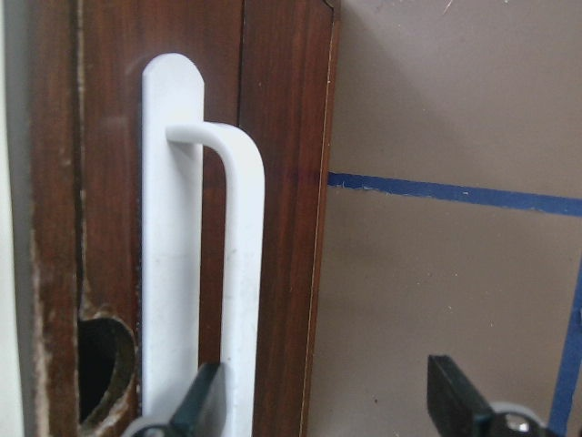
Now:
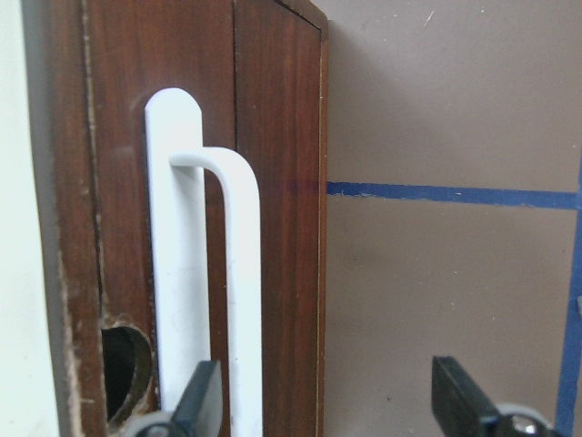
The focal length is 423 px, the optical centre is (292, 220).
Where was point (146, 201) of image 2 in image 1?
[138, 179]
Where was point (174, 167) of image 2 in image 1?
[171, 142]
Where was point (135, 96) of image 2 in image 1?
[132, 59]
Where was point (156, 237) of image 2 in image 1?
[147, 219]
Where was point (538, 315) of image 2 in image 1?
[539, 324]
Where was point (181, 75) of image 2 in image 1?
[184, 40]
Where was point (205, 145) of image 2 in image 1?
[206, 120]
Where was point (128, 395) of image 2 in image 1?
[106, 393]
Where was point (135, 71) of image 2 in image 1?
[133, 29]
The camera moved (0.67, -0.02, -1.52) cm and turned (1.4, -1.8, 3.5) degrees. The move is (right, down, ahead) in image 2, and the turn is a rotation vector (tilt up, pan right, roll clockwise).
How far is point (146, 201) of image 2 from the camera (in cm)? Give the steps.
In image 1: (138, 179)
Lens distortion: small
Corrected for the turn = (138, 179) rotated by (-1.4, 1.8, -3.5) degrees = (151, 199)
Shift in x = 151 − 146 = 5 px, too small to triangulate
Estimated depth ≈ 15.1 cm
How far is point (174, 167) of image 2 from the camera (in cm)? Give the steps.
In image 1: (171, 142)
Lens distortion: small
Corrected for the turn = (171, 142) rotated by (-1.4, 1.8, -3.5) degrees = (182, 160)
Shift in x = 182 − 174 = 8 px, too small to triangulate
Estimated depth ≈ 15.4 cm
